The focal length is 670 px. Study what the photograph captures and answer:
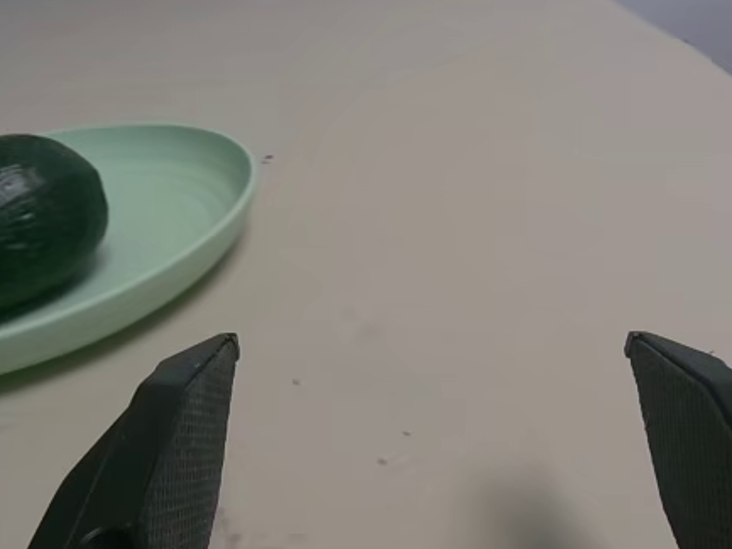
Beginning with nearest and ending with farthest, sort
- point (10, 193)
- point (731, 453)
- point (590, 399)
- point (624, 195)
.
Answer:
point (731, 453), point (590, 399), point (10, 193), point (624, 195)

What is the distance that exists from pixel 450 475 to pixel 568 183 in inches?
6.46

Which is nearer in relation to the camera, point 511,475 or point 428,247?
point 511,475

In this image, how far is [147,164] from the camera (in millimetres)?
320

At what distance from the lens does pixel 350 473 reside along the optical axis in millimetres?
164

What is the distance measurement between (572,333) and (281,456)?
3.72 inches

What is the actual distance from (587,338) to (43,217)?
0.178 meters

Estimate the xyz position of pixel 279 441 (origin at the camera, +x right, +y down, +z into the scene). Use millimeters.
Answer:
(-23, 45, 177)

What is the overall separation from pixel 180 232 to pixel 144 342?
0.060 m

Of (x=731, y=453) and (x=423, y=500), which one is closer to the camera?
(x=731, y=453)

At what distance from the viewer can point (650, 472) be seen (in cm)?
15.5

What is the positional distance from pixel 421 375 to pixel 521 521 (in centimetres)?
5.6

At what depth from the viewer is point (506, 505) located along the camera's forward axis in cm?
15.1

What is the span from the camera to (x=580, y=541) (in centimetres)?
14.1

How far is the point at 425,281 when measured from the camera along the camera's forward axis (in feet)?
0.763

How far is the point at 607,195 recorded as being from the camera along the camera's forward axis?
271mm

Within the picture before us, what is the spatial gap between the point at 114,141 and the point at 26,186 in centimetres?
11.8

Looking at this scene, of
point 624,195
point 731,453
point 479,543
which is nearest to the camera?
point 731,453

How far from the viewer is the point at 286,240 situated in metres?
0.268

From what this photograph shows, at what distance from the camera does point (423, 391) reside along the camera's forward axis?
18.7cm

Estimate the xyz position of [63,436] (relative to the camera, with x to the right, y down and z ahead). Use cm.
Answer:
(-8.6, 4.6, 18.7)

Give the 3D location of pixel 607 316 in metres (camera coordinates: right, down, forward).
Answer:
(0.076, 0.013, 0.206)

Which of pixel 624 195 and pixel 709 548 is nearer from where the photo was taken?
pixel 709 548
